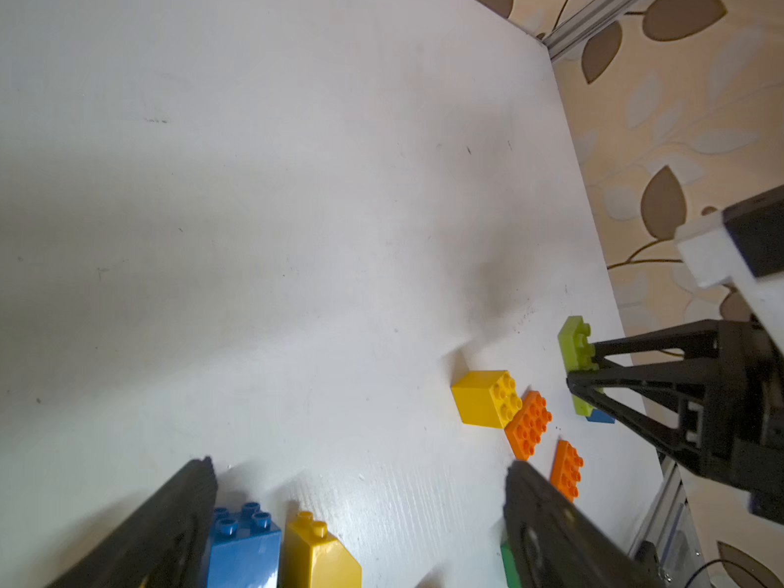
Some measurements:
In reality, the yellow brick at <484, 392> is 2.1 inches wide.
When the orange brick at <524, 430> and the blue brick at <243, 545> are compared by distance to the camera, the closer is the blue brick.
